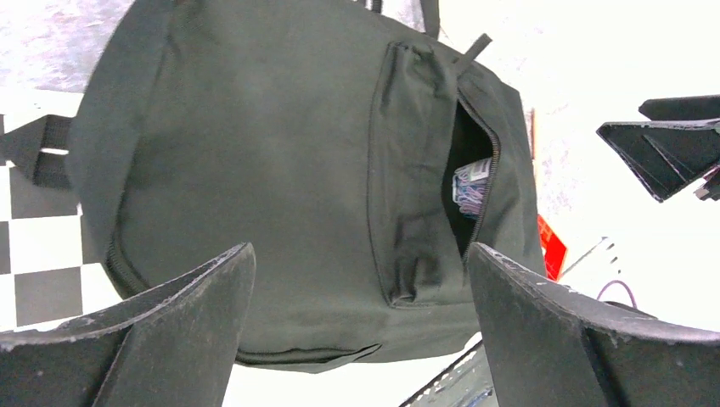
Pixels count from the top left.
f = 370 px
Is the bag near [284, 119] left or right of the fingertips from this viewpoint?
Left
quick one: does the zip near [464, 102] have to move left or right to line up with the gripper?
Left
